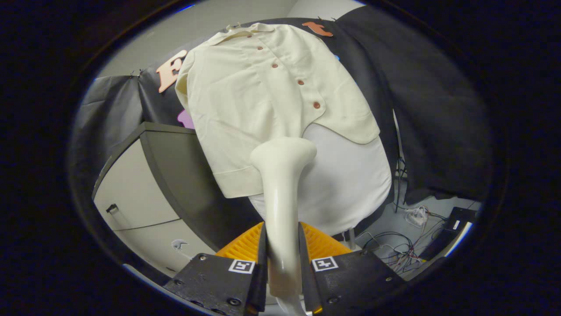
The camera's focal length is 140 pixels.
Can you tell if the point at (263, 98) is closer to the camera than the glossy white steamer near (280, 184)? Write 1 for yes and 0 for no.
0
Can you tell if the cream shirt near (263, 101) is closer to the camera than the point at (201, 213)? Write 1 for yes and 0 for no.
0
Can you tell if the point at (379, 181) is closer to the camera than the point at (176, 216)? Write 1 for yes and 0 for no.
0
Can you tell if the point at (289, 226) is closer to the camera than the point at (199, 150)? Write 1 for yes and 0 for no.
1
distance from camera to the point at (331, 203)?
11.6 inches
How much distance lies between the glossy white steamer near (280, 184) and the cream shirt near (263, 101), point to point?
8.8 inches
